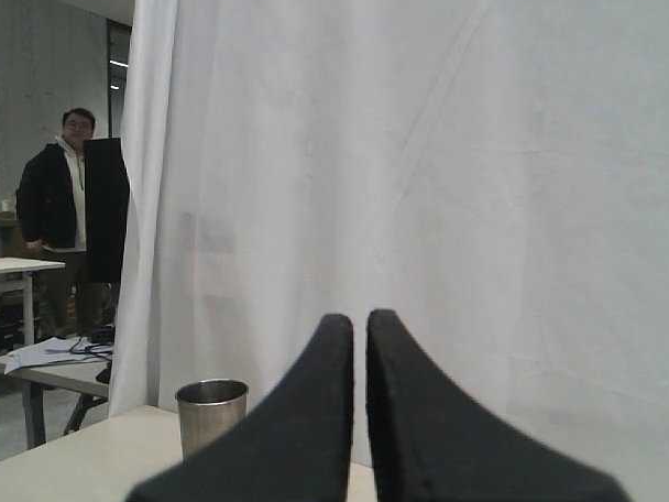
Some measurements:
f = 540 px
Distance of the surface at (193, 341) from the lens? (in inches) Around 40.0 in
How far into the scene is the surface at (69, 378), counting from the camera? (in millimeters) Around 1471 mm
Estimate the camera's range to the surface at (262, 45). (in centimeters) Around 87.7 cm
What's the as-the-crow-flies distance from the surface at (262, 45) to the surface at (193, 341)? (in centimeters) Around 54.2 cm
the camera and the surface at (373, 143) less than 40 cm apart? No
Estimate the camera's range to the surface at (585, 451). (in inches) Around 24.4 in
